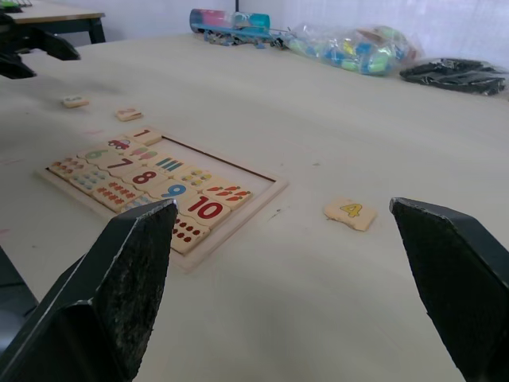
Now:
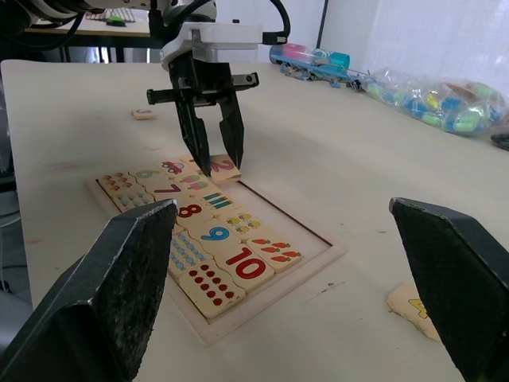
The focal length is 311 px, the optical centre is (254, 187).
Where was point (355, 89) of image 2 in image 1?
[279, 47]
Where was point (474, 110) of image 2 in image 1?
[383, 51]
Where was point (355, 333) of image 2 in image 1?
[302, 239]
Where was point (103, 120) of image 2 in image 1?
[34, 113]
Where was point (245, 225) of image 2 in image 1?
[198, 179]
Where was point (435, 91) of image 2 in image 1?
[349, 38]
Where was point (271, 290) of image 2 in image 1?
[231, 223]
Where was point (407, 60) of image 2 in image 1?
[322, 12]
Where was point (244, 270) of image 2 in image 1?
[205, 213]
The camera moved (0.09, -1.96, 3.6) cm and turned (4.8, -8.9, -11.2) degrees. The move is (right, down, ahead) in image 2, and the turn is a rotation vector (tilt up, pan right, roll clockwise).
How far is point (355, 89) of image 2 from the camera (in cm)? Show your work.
Match in image 1: (279, 47)
Lens distortion: small
With the camera's turn undone = (279, 47) rotated by (-4.8, 8.9, 11.2) degrees = (351, 85)
Disparity in x = 351 - 355 = -4 px, too small to triangulate
Depth ≈ 75.4 cm
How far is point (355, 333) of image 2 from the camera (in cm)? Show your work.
Match in image 1: (302, 239)
Lens distortion: small
With the camera's turn undone = (302, 239) rotated by (-4.8, 8.9, 11.2) degrees = (340, 282)
Disparity in y = 282 - 333 = -51 px
Pixels from centre = 282 - 187 = 95 px
Depth = (focal length * move down - pixels from centre * move ahead) / disparity = (311 * (-1.96) - 95 * 3.6) / (-51) = (-609.56 - 342) / (-51) = -951.56 / (-51) = 18.7 cm
